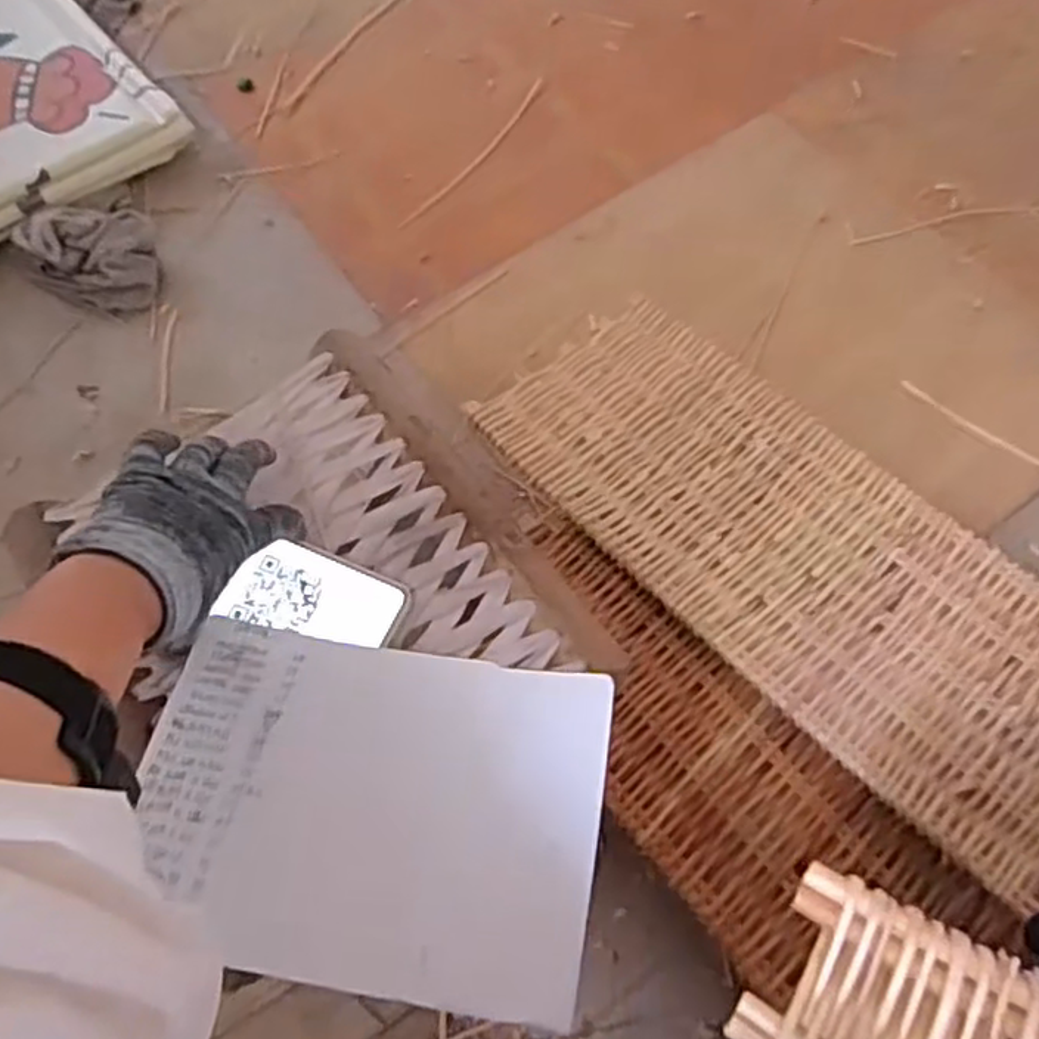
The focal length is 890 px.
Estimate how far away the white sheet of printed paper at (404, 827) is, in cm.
46.7
